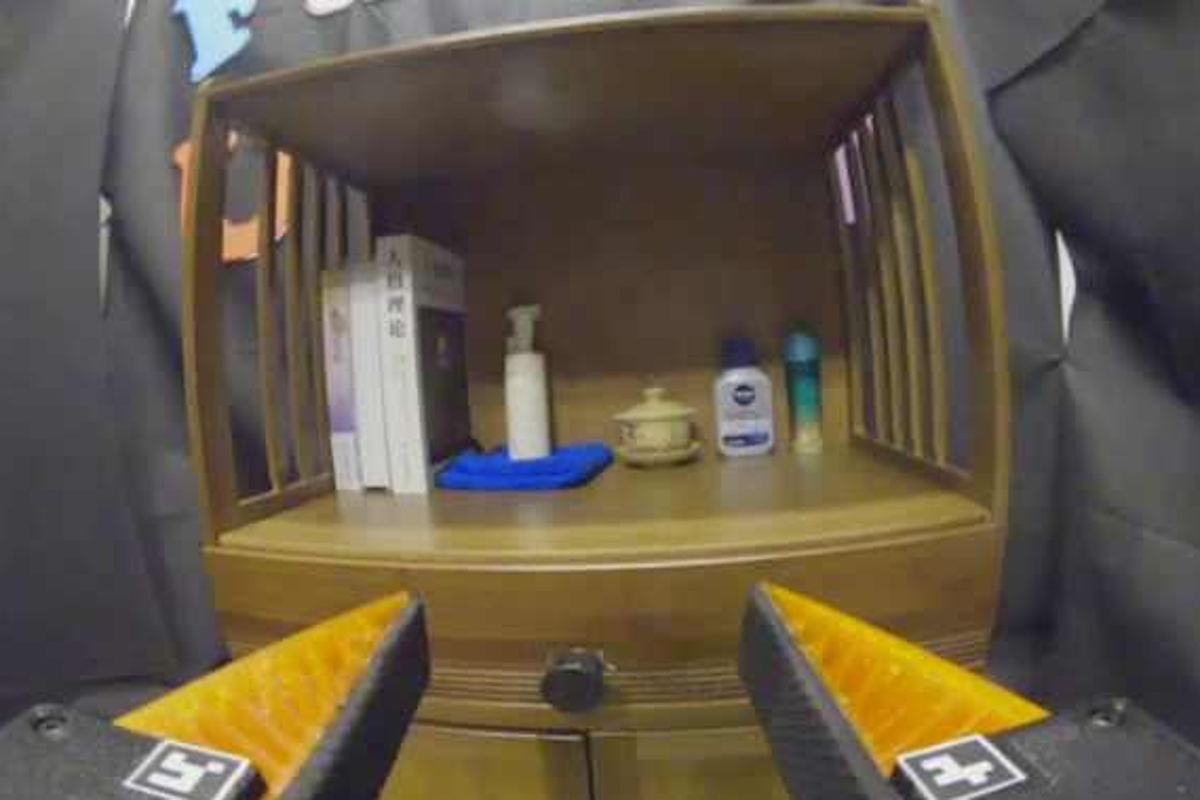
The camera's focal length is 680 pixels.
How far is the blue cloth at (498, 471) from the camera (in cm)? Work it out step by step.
Physical span ≈ 16.5 cm
Edge pixels: (437, 477), (605, 463)
Apparent span = sqrt((605 - 437)^2 + (477 - 463)^2) = 169 px
Depth = focal length * physical span / apparent span = 680 * 16.5 / 169 = 66.4 cm
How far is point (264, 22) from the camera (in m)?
1.03
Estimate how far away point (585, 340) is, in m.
0.78
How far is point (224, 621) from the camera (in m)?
0.41
